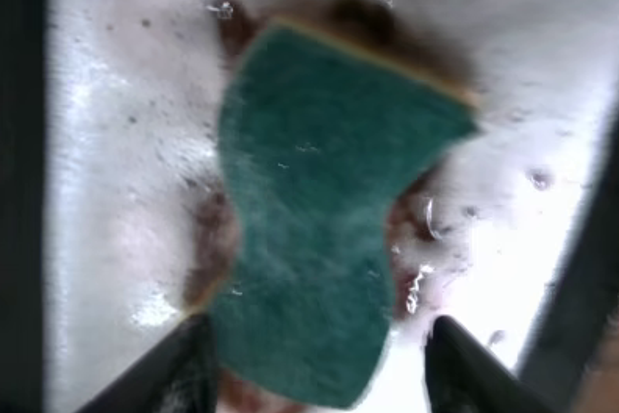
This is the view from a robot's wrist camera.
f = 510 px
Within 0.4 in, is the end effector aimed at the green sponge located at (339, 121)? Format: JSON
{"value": false}

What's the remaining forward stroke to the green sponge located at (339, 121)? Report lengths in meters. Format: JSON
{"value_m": 0.063}

